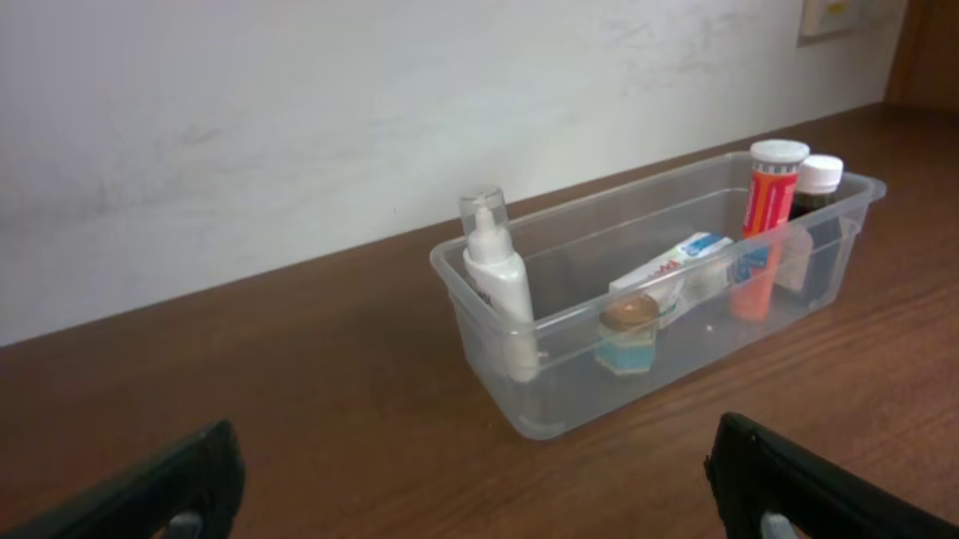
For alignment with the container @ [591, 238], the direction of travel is right.
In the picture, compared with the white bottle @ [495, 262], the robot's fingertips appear lower.
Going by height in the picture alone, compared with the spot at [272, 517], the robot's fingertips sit higher.
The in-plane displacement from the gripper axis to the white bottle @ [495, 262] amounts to 1.0 centimetres to the right and 6.4 centimetres down.
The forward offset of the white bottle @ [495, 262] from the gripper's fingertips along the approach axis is 21.8 centimetres.
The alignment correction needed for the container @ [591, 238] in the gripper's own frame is 9.3 centimetres to the right and 8.5 centimetres down.
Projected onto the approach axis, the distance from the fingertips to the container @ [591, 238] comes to 31.0 centimetres.
